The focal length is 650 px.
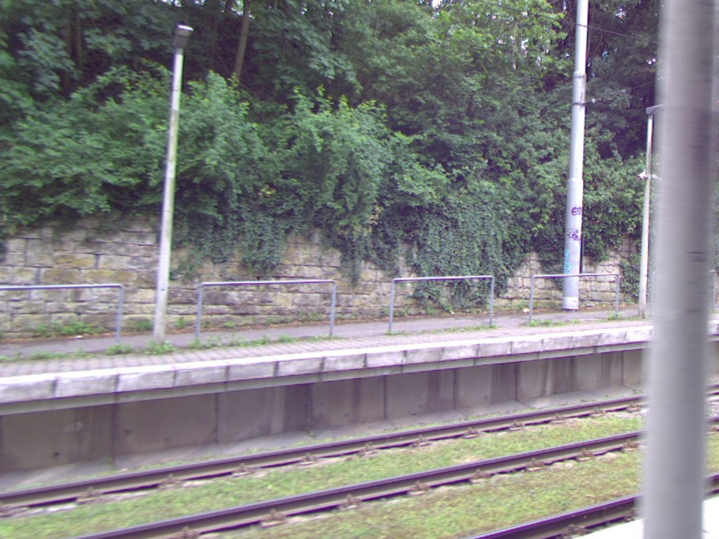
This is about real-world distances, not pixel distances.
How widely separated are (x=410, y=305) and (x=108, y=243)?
18.2 feet

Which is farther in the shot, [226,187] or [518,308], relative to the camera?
[518,308]

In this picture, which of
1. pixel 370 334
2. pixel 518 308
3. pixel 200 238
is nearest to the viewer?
pixel 370 334

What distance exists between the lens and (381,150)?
13.0m

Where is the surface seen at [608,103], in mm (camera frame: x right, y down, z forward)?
(6446, -4141, 16090)

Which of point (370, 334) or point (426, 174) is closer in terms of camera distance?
point (370, 334)

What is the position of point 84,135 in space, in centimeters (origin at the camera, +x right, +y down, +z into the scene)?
(-441, -212, 1148)

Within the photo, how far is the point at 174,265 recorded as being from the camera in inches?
467

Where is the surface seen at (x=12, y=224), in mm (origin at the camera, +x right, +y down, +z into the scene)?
(-5234, -692, 11036)

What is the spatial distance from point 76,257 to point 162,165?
193cm

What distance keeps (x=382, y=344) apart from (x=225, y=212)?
13.6 feet

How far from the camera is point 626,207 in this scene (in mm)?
15378

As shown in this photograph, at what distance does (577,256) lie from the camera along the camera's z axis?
46.6 ft

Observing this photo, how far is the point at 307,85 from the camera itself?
49.1ft

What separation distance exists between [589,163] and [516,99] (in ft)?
11.1

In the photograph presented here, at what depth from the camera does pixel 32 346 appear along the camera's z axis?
10.4 meters

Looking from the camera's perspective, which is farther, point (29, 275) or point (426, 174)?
point (426, 174)

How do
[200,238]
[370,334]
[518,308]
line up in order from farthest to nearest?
[518,308] > [200,238] > [370,334]

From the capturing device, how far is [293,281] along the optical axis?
10.5m

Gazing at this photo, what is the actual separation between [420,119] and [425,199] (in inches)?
77.4

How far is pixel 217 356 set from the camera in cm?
925

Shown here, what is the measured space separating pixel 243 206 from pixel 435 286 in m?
4.13

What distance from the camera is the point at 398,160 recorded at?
523 inches
